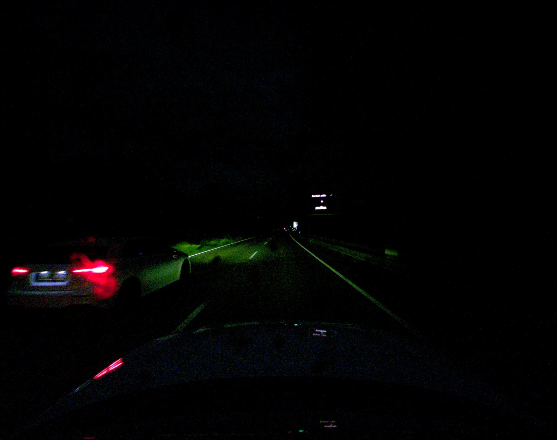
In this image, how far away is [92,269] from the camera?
12.0 ft

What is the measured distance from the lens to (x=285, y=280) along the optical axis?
280 inches

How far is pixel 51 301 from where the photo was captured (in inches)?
117

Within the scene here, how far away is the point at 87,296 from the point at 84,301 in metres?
0.09

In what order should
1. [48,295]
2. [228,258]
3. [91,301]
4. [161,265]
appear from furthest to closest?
[228,258] → [161,265] → [91,301] → [48,295]

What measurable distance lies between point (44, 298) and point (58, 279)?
27 centimetres

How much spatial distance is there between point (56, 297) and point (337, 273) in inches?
275

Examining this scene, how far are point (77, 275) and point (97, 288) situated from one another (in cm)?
35

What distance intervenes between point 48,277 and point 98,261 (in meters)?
0.76

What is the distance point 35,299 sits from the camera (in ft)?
9.50

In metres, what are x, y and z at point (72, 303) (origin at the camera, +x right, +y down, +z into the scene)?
(-2.72, 1.09, 3.17)

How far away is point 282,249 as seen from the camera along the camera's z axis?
17765 millimetres

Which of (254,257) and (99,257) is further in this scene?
(254,257)

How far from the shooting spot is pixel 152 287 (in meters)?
5.34

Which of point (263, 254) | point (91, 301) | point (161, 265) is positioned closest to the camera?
point (91, 301)

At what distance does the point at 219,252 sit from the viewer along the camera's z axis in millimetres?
15815

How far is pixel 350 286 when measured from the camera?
632 cm

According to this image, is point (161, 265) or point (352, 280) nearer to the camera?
point (161, 265)

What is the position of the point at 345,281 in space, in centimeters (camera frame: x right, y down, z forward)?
(192, 174, 697)

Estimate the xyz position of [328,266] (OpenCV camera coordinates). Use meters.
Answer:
(1.97, 1.84, 9.64)

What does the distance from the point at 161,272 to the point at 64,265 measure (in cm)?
244

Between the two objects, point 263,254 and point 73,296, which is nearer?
point 73,296

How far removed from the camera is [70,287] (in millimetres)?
3222
